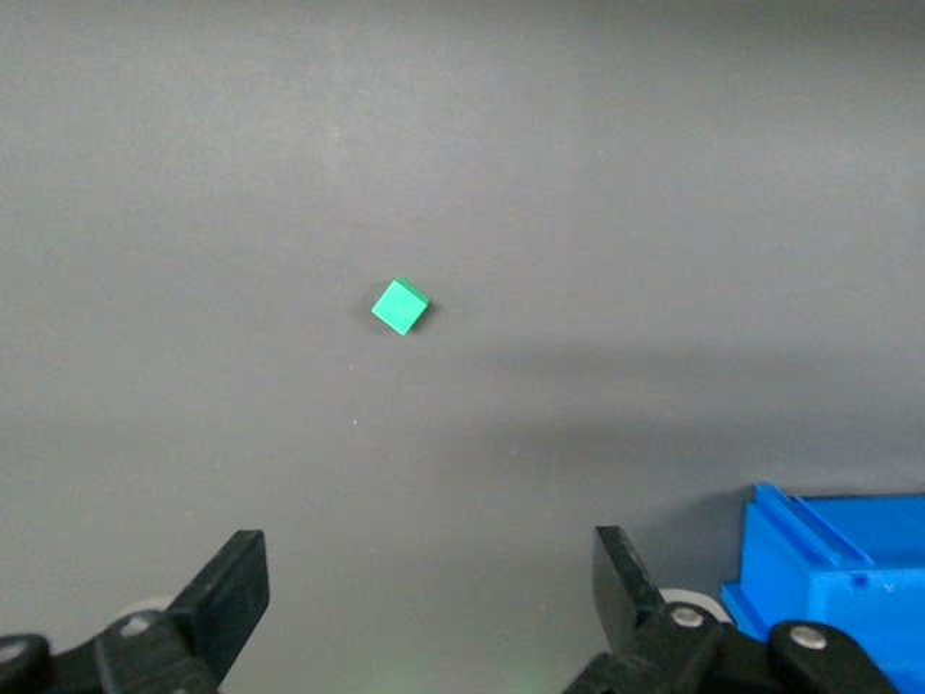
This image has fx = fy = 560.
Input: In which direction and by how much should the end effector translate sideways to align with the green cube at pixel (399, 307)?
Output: Left: 5.0 centimeters
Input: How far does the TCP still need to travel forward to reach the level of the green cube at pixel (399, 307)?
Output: Approx. 33.9 centimeters
